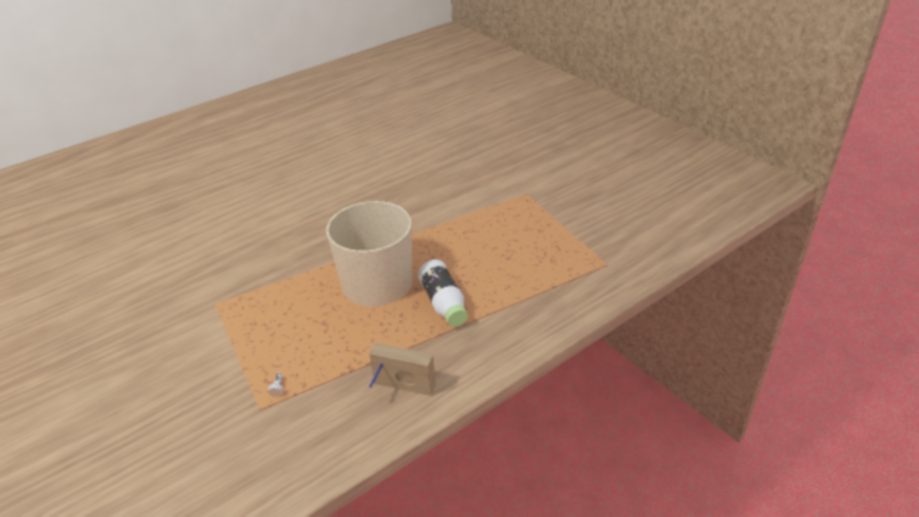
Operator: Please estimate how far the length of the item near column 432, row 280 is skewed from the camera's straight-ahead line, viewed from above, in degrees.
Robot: 19 deg
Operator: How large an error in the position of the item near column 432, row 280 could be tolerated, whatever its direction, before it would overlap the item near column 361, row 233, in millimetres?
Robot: 11 millimetres
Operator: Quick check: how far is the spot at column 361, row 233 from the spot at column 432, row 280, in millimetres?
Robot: 153 millimetres
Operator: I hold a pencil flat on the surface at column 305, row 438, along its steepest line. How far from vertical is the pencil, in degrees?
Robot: 90 deg
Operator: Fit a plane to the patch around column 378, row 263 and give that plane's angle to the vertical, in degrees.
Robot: 3 deg
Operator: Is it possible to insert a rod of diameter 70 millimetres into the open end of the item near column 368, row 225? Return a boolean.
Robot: true
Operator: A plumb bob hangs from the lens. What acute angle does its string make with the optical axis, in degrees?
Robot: 51 deg
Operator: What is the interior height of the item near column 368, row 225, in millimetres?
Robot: 104 millimetres
